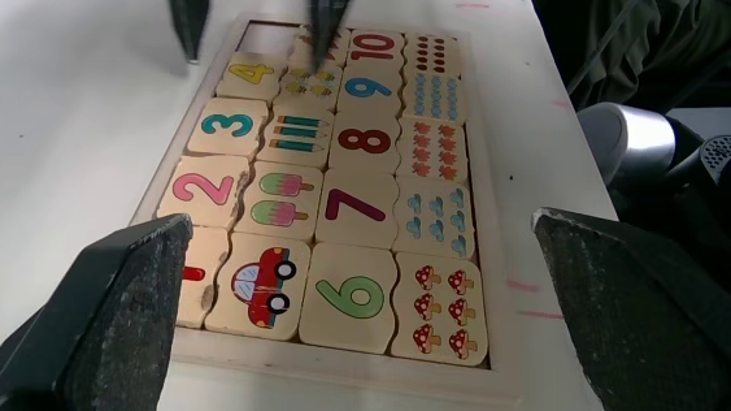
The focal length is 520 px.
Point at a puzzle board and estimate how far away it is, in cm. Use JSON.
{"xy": [357, 273], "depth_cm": 16.9}
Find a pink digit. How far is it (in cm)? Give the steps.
Location: (218, 195)
Edge pixels: (173, 186), (230, 191)
Apparent size = √((230 − 173)² + (191 − 186)²) = 57 px
Physical size ≈ 2.2 cm
Distance from the camera = focal length × physical size / apparent size = 520 × 2.2 / 57 = 20.1 cm
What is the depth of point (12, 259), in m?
0.17
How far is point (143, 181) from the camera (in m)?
0.20
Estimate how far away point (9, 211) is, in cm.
18.4
